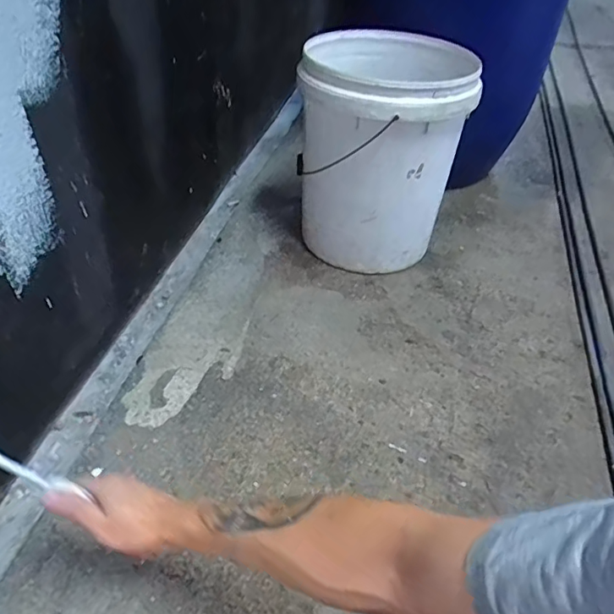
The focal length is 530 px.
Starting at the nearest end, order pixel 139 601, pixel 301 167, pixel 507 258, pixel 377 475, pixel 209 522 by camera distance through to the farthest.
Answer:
pixel 209 522, pixel 139 601, pixel 377 475, pixel 301 167, pixel 507 258

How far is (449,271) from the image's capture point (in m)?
1.077

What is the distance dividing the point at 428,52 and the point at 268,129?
0.778m

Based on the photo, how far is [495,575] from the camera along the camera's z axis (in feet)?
0.889

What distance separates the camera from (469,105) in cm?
87.2

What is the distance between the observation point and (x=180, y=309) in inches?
37.34

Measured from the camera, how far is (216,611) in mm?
573

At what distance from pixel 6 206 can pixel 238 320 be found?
42.9 centimetres

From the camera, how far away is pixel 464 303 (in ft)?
3.275

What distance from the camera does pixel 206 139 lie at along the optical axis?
1.126 m

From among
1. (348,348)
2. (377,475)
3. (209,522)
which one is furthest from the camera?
(348,348)

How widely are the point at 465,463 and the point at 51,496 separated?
520 mm

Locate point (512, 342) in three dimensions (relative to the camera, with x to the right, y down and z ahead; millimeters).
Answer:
(362, 63, 929)

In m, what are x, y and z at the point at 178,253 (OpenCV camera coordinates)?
(-0.268, -0.112, 1.095)

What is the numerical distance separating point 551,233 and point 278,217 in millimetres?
608

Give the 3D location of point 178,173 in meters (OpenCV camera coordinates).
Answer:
(-0.249, -0.259, 1.025)

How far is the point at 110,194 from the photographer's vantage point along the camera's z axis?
2.553ft

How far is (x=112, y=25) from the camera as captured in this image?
2.372ft

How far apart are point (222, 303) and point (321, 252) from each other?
0.246 meters

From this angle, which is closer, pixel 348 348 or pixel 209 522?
pixel 209 522

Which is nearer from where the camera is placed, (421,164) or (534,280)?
(421,164)

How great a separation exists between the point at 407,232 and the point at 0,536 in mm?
805

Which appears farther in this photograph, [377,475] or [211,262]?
[211,262]
